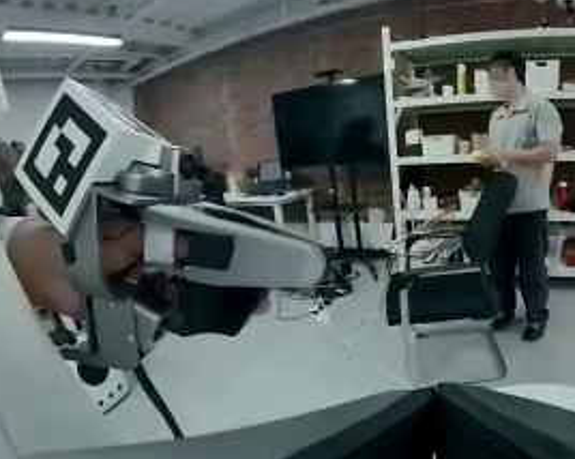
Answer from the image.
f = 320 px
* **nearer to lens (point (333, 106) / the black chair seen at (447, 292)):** The black chair seen at (447, 292).
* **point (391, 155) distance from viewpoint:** 2.7 m.
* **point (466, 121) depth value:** 2.7 m.
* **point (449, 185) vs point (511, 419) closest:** Point (511, 419).
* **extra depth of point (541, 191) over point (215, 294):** 1.2 m.
